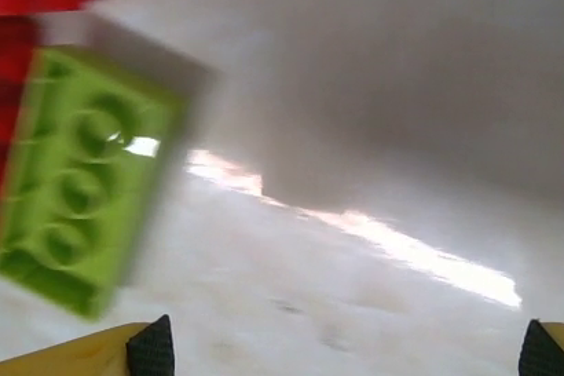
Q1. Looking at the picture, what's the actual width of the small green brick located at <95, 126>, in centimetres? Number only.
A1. 3.3

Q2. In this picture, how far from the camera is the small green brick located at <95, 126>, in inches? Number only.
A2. 4.9

